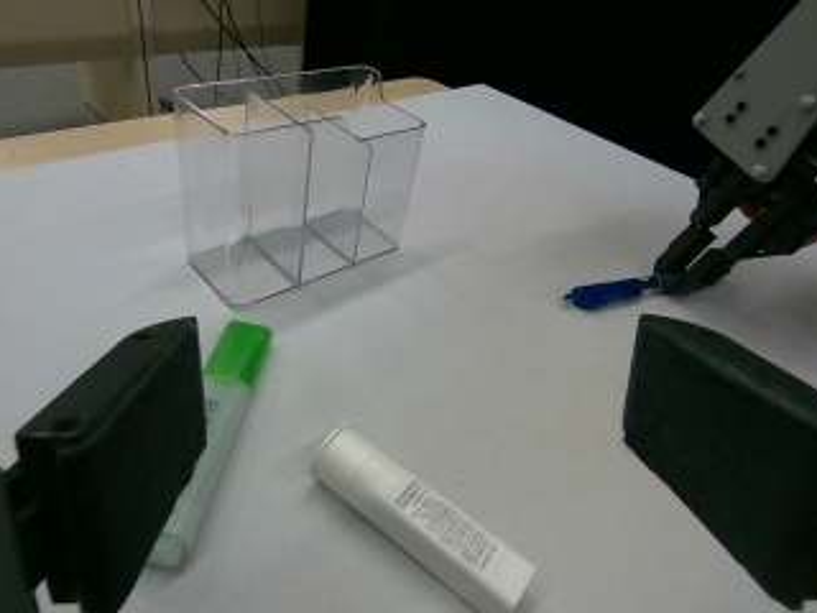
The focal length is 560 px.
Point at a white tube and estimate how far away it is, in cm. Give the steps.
Pixel: (419, 517)
Edge pixels: (401, 547), (443, 496)
Size in pixels = sqrt((443 - 401)^2 + (547 - 496)^2) = 66 px
Physical size: about 2.4 cm
Depth = focal length * physical size / size in pixels = 560 * 2.4 / 66 = 20.4 cm
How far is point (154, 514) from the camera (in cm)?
7.9
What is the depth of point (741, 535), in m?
0.076
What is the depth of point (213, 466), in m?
0.217
